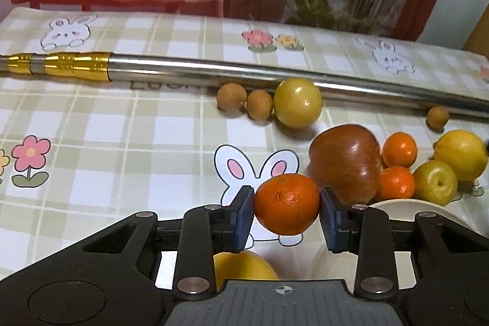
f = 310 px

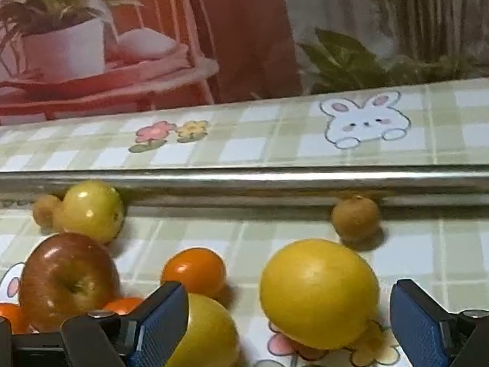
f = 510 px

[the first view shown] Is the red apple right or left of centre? right
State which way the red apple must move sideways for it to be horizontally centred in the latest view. right
